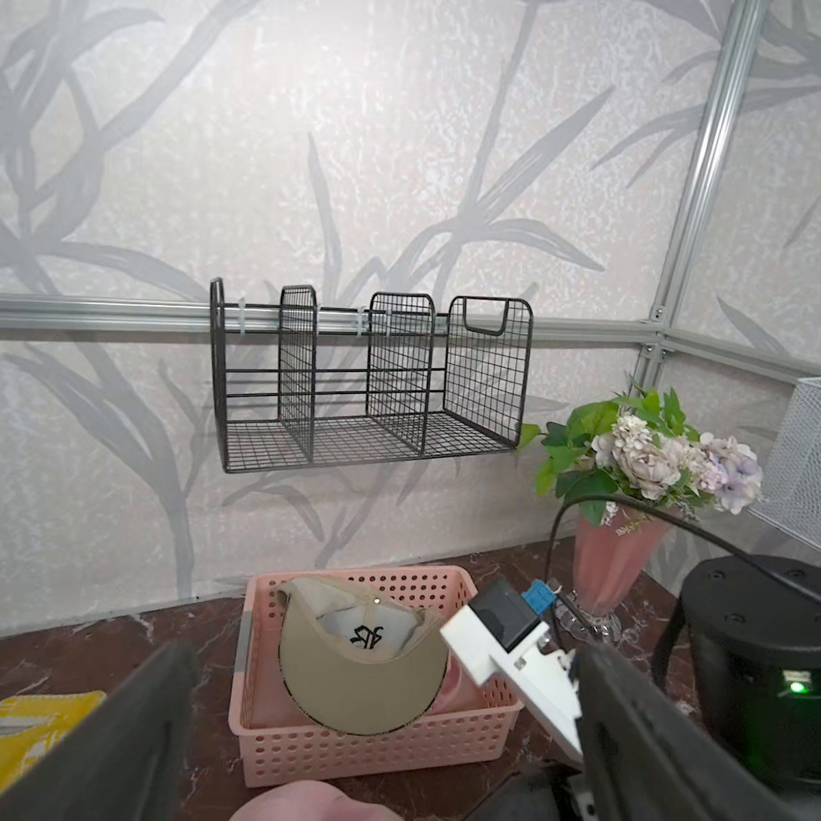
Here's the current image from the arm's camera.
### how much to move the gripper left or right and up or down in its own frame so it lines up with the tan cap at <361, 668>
Left 2.1 cm, then down 34.5 cm

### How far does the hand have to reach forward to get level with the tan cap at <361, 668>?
24.4 cm

